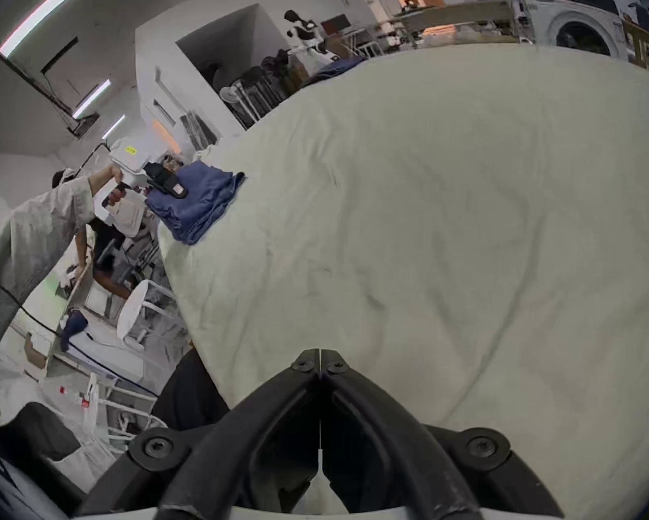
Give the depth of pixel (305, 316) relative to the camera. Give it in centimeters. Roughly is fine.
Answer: 21 cm
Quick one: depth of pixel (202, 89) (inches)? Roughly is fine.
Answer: 114 in
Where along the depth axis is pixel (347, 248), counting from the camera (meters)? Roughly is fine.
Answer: 0.23 m
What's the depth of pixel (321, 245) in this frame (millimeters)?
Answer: 253 mm
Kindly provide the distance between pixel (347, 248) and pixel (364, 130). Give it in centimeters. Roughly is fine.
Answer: 25 cm
